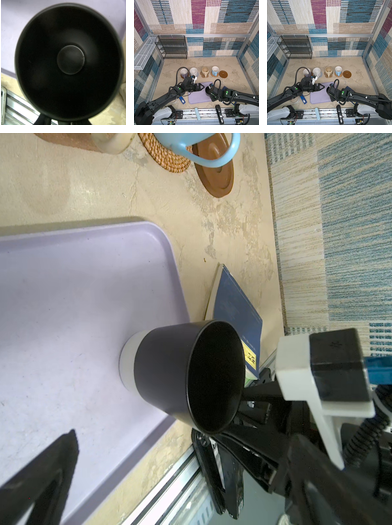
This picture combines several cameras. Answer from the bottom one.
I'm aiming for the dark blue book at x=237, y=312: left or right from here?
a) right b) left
a) right
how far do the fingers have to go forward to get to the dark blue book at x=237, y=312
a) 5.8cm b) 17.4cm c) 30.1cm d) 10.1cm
c) 30.1cm
